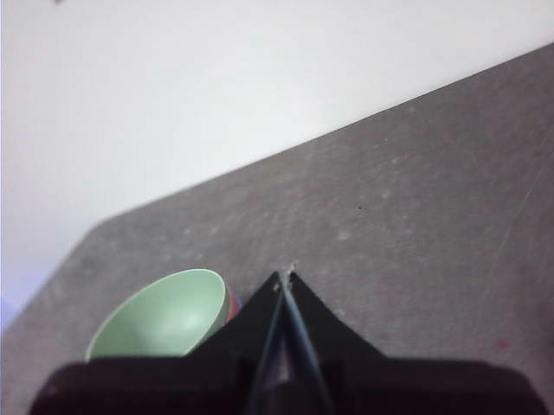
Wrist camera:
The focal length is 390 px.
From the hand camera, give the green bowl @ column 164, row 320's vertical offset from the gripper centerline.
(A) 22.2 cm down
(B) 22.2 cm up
A
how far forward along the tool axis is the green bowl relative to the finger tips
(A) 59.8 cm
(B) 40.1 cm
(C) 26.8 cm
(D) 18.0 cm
C
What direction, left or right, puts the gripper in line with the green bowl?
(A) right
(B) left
B
